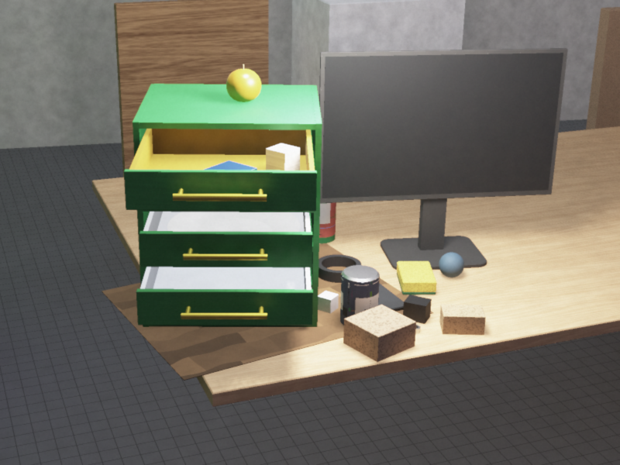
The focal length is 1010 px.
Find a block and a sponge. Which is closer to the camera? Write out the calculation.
Block: pixel (283, 157), depth ~ 178.0 cm
Sponge: pixel (416, 278), depth ~ 213.2 cm
Compare the depths: 178.0 < 213.2
Closer to the camera: block
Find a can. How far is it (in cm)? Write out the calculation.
Pixel: (358, 290)
Opposite edges: (341, 294), (378, 296)
Apparent size = sqrt((378 - 341)**2 + (296 - 294)**2) = 37 px
Actual size ~ 7.2 cm
Distance = focal length * actual size / apparent size = 1010 * 7.2 / 37 = 196.5 cm
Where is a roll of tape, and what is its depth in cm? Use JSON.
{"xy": [335, 262], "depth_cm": 225.4}
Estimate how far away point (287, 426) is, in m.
2.927
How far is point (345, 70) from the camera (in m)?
2.133
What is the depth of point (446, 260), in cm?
218.9
